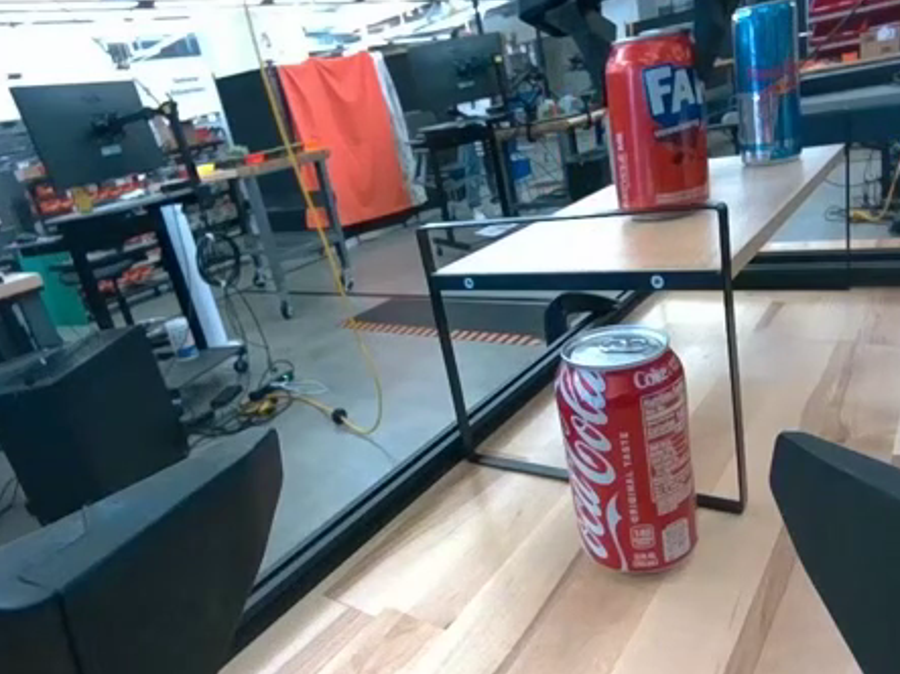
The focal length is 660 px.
how wide is the red cola can, more than 4.2 cm?
=> yes
length the red cola can please
No need to be exact.
=> roughly 13 cm
please estimate depth for the red cola can
No need to be exact.
=> roughly 32 cm
